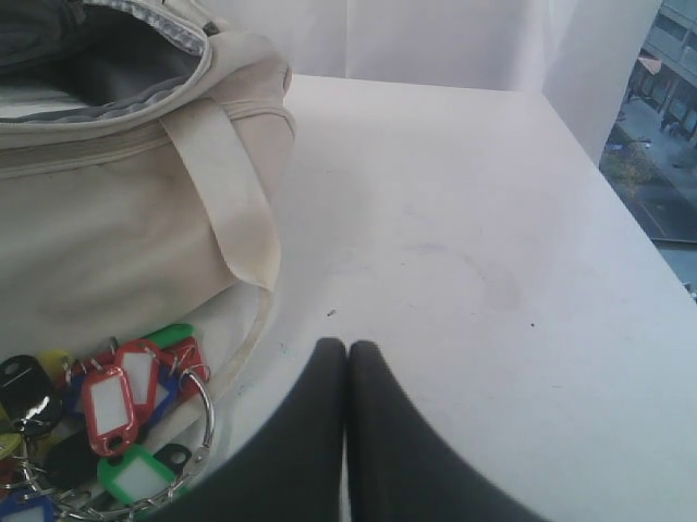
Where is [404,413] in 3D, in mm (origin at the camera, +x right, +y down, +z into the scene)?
(9, 28, 87)

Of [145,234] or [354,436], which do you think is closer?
[354,436]

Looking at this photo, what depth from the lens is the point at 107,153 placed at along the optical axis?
11.57 inches

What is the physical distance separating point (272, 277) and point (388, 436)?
25.7cm

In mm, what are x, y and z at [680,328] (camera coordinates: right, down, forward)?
(219, 61, 357)

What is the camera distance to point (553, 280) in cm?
39.2

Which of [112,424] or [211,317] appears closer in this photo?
[112,424]

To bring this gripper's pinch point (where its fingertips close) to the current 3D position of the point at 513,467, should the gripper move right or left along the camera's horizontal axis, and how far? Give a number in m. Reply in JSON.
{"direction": "right", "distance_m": 0.083}

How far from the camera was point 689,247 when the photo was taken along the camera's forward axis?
153.8 centimetres

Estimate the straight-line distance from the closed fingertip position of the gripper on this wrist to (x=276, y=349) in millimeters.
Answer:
211

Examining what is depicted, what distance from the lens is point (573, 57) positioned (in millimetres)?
721

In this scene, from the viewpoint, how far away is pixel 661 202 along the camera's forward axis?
68.69 inches

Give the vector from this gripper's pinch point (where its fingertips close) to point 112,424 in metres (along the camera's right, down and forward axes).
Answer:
(-0.109, 0.056, 0.132)

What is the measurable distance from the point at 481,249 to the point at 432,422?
0.168 metres

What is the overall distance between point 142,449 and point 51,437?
0.137ft

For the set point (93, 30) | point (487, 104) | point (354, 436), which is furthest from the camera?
point (487, 104)

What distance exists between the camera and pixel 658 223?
1.643 m

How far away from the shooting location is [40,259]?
0.891 ft

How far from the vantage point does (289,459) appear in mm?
72

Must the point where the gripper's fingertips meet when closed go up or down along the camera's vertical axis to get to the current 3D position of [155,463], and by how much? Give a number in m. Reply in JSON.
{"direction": "down", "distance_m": 0.072}

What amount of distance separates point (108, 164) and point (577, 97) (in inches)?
26.07

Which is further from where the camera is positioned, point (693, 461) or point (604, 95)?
point (604, 95)

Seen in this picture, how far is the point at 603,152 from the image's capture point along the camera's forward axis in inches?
32.20

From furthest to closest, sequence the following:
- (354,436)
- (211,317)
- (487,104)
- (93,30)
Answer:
1. (487,104)
2. (93,30)
3. (211,317)
4. (354,436)

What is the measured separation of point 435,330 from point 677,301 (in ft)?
0.588

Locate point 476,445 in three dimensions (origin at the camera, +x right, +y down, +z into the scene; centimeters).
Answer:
(6.6, 10.7, 27.8)

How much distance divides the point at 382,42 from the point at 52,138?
548 millimetres
